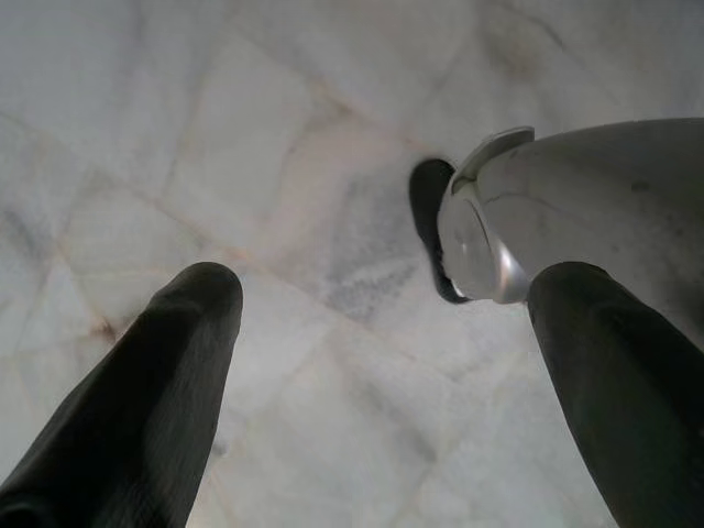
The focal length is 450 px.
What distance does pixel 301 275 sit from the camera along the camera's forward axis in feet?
1.92

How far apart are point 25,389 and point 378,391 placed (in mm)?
519

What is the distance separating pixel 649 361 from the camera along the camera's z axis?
0.07 m

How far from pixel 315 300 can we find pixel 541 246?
0.44 meters

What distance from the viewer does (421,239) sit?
56.3 centimetres

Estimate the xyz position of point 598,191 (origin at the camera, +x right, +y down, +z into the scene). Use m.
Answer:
(0.082, -0.024, 0.148)

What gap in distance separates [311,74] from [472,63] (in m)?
0.19

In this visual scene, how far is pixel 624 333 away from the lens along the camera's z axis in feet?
0.23

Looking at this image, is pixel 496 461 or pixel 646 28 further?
pixel 496 461

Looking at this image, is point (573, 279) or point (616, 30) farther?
point (616, 30)

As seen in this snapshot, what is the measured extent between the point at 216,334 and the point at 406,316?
51.4cm

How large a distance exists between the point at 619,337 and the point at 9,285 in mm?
758

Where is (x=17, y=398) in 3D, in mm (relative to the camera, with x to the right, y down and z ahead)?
(-501, 202, 648)

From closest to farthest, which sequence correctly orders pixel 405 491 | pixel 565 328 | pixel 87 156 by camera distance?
pixel 565 328, pixel 87 156, pixel 405 491

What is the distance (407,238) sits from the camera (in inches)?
22.16

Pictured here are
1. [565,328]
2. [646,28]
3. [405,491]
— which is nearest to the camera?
[565,328]

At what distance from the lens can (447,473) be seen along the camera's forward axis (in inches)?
24.67

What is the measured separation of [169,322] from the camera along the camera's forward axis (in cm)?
7.3

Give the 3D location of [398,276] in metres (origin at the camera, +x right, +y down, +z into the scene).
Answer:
(0.056, 0.018, 0.575)

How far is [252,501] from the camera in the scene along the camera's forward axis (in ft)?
2.16

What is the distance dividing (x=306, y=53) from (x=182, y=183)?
226 mm

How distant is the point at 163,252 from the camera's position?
1.938 feet
